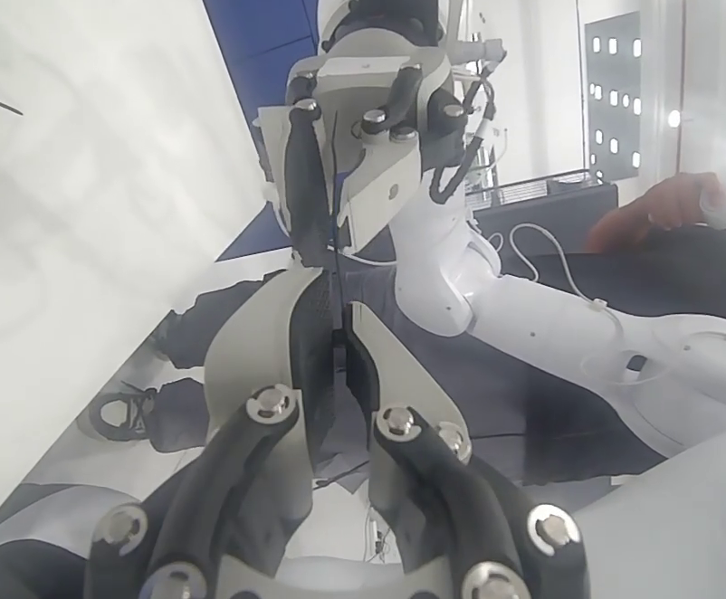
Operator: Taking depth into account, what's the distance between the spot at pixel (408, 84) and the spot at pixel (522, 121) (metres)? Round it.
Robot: roughly 6.10 m
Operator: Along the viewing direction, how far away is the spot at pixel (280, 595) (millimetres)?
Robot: roughly 58 mm
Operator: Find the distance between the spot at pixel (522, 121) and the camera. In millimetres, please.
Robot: roughly 5529 mm
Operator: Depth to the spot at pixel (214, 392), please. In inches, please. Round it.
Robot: roughly 4 in
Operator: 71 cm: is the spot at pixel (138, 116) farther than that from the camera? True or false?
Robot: false
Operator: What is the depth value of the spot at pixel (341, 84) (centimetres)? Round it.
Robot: roughly 18 cm
